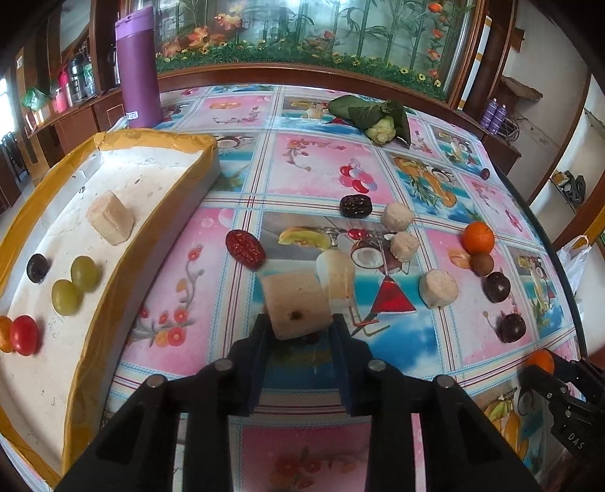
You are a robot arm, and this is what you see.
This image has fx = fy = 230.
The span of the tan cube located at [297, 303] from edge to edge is one inch.
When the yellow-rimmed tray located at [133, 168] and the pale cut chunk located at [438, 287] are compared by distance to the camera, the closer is the pale cut chunk.
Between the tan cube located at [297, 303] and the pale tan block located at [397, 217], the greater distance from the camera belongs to the pale tan block.
